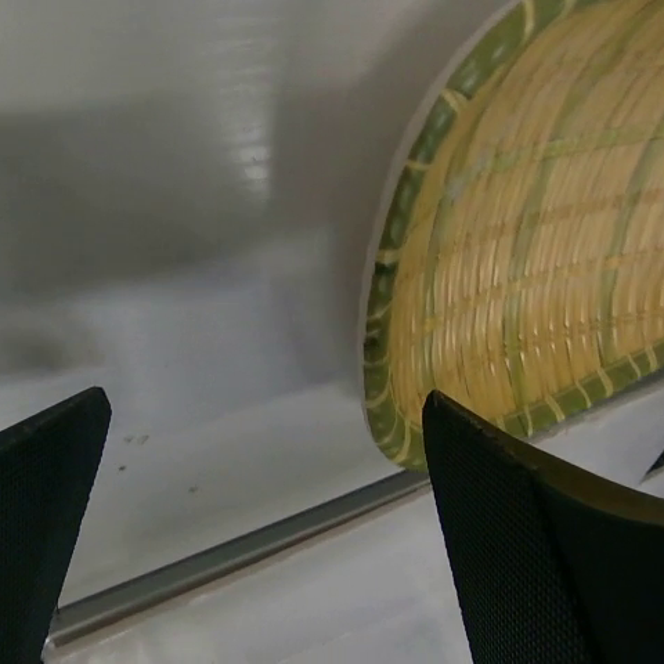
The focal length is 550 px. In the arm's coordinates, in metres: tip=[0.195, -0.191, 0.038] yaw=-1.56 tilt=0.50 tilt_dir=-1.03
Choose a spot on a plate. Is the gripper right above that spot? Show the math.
Plate: at (560, 235)
Spot straight below the gripper: (223, 336)
Gap right in the picture ≈ 0.131 m
Gap up in the picture ≈ 0.013 m
Picture right, in the arm's axes = (cos(yaw), sin(yaw)) = (cos(-1.56), sin(-1.56)) = (0.011, -1.000)
Picture up, in the arm's axes = (-sin(yaw), cos(yaw)) = (1.000, 0.011)
Move = gap right * picture right + gap up * picture up = 0.131 * (0.011, -1.000) + 0.013 * (1.000, 0.011) = (0.014, -0.131) m
New position = tip + move = (0.195, -0.191) + (0.014, -0.131) = (0.209, -0.322) m
Length of the move = sqrt(0.014^2 + (-0.131)^2) = 0.132 m
Lined up (within 0.02 m)? 0.132 >= 0.02, so no
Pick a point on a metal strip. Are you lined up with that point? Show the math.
Metal strip: at (230, 555)
Spot straight below the gripper: (223, 336)
Gap right in the picture ≈ -0.004 m
Gap up in the picture ≈ -0.124 m
Picture right, in the arm's axes = (cos(yaw), sin(yaw)) = (cos(-1.56), sin(-1.56)) = (0.011, -1.000)
Picture up, in the arm's axes = (-sin(yaw), cos(yaw)) = (1.000, 0.011)
Move = gap right * picture right + gap up * picture up = -0.004 * (0.011, -1.000) + (-0.124) * (1.000, 0.011) = (-0.124, 0.003) m
New position = tip + move = (0.195, -0.191) + (-0.124, 0.003) = (0.071, -0.188) m
Length of the move = sqrt((-0.124)^2 + 0.003^2) = 0.124 m
Lined up (within 0.02 m)? 0.124 >= 0.02, so no
